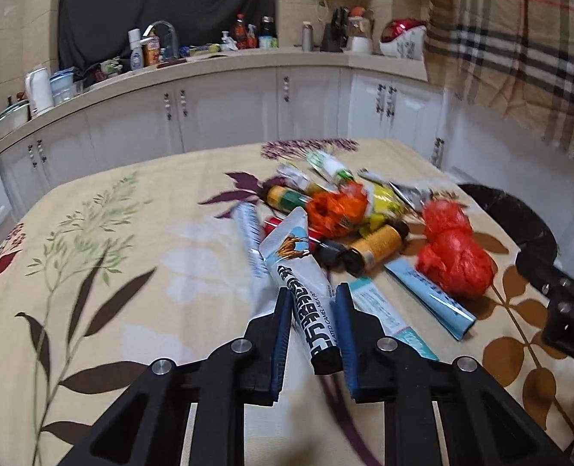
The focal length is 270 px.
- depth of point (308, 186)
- 0.30 m
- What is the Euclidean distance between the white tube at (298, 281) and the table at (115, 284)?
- 0.18 m
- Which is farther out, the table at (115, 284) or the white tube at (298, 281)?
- the table
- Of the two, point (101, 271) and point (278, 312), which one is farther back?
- point (101, 271)
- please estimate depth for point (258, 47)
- 1.37 m
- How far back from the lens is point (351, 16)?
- 1.14 m
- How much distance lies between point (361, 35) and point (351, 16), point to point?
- 0.26 m
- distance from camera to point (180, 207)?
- 0.30 m
